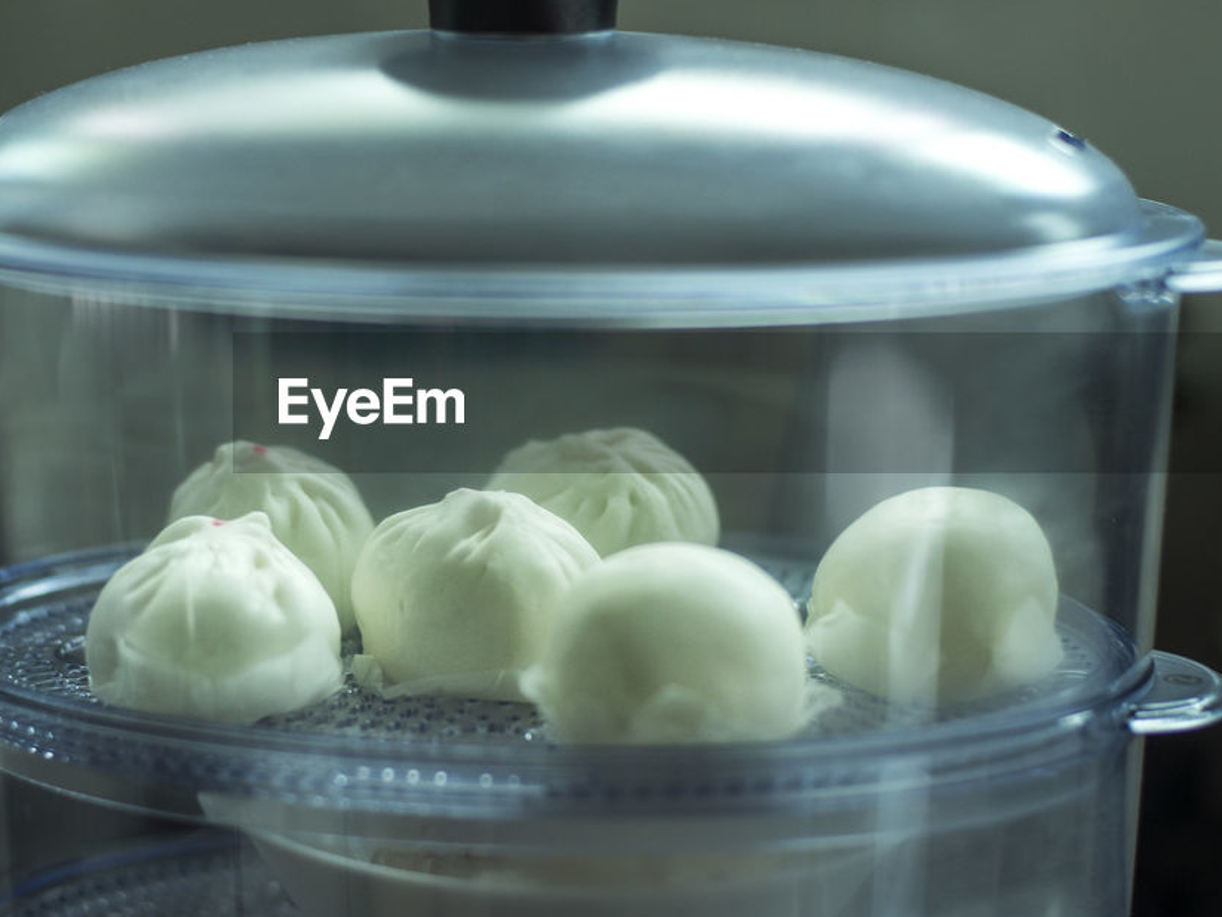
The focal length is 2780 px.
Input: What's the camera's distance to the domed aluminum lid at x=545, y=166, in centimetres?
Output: 46.7 centimetres.
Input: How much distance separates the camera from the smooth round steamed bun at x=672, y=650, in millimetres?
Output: 473 millimetres.
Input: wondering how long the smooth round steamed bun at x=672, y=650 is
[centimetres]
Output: 4.8 centimetres.
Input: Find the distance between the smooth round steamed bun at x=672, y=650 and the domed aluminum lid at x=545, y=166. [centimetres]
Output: 8.5 centimetres.
